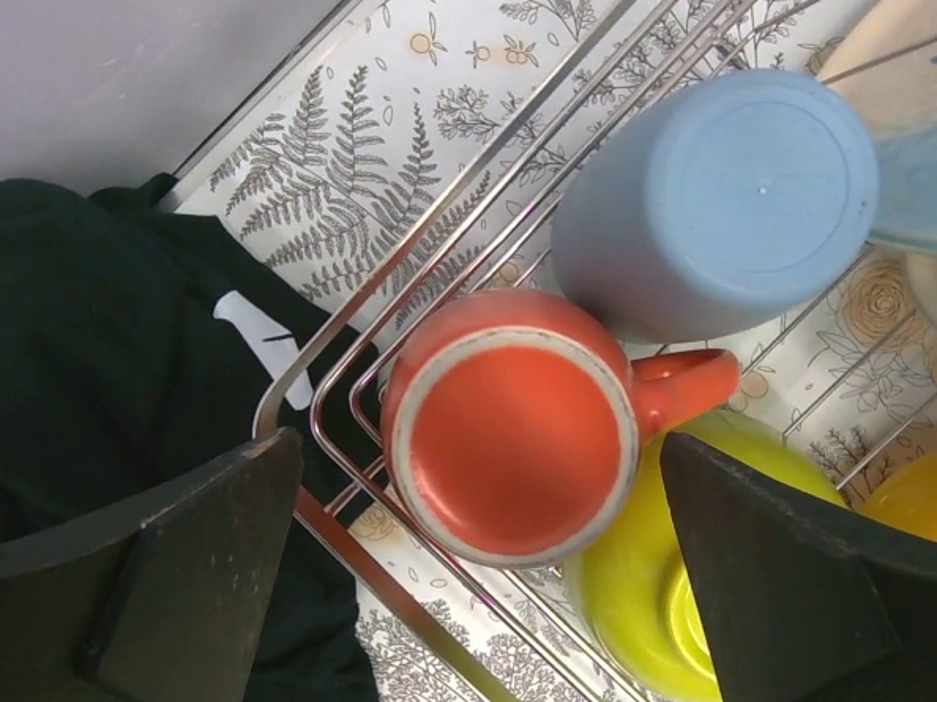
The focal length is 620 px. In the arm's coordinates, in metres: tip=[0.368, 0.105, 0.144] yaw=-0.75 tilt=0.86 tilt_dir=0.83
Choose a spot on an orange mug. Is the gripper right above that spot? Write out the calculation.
Orange mug: at (521, 417)
Spot straight below the gripper: (480, 446)
Offset right in the image ≈ 0.009 m
Offset up in the image ≈ 0.007 m
Image right, in the arm's axes = (cos(yaw), sin(yaw)) = (cos(-0.75), sin(-0.75)) = (0.732, -0.682)
Image up, in the arm's axes = (-sin(yaw), cos(yaw)) = (0.682, 0.732)
Move = offset right · image right + offset up · image up = 0.009 · (0.732, -0.682) + 0.007 · (0.682, 0.732) = (0.011, -0.001) m
New position = tip + move = (0.368, 0.105) + (0.011, -0.001) = (0.379, 0.104) m
Distance to move = √(0.011² + (-0.001)²) = 0.011 m
Lined up (within 0.02 m)? 0.011 < 0.02, so yes
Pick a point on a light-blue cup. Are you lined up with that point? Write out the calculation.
Light-blue cup: at (727, 204)
Spot straight below the gripper: (480, 446)
Offset right in the image ≈ 0.053 m
Offset up in the image ≈ 0.055 m
Image right, in the arm's axes = (cos(yaw), sin(yaw)) = (cos(-0.75), sin(-0.75)) = (0.732, -0.682)
Image up, in the arm's axes = (-sin(yaw), cos(yaw)) = (0.682, 0.732)
Move = offset right · image right + offset up · image up = 0.053 · (0.732, -0.682) + 0.055 · (0.682, 0.732) = (0.076, 0.004) m
New position = tip + move = (0.368, 0.105) + (0.076, 0.004) = (0.444, 0.109) m
Distance to move = √(0.076² + 0.004²) = 0.076 m
Lined up (within 0.02 m)? 0.076 ≥ 0.02, so no
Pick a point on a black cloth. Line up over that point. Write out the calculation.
Black cloth: at (125, 388)
Spot straight below the gripper: (480, 446)
Offset right in the image ≈ -0.111 m
Offset up in the image ≈ 0.012 m
Image right, in the arm's axes = (cos(yaw), sin(yaw)) = (cos(-0.75), sin(-0.75)) = (0.732, -0.682)
Image up, in the arm's axes = (-sin(yaw), cos(yaw)) = (0.682, 0.732)
Move = offset right · image right + offset up · image up = -0.111 · (0.732, -0.682) + 0.012 · (0.682, 0.732) = (-0.073, 0.084) m
New position = tip + move = (0.368, 0.105) + (-0.073, 0.084) = (0.295, 0.189) m
Distance to move = √((-0.073)² + 0.084²) = 0.111 m
Already lined up (within 0.02 m)? 0.111 ≥ 0.02, so no
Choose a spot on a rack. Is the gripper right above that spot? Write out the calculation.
Rack: at (704, 54)
Spot straight below the gripper: (480, 446)
Offset right in the image ≈ 0.091 m
Offset up in the image ≈ 0.149 m
Image right, in the arm's axes = (cos(yaw), sin(yaw)) = (cos(-0.75), sin(-0.75)) = (0.732, -0.682)
Image up, in the arm's axes = (-sin(yaw), cos(yaw)) = (0.682, 0.732)
Move = offset right · image right + offset up · image up = 0.091 · (0.732, -0.682) + 0.149 · (0.682, 0.732) = (0.168, 0.047) m
New position = tip + move = (0.368, 0.105) + (0.168, 0.047) = (0.536, 0.152) m
Distance to move = √(0.168² + 0.047²) = 0.174 m
Lined up (within 0.02 m)? 0.174 ≥ 0.02, so no
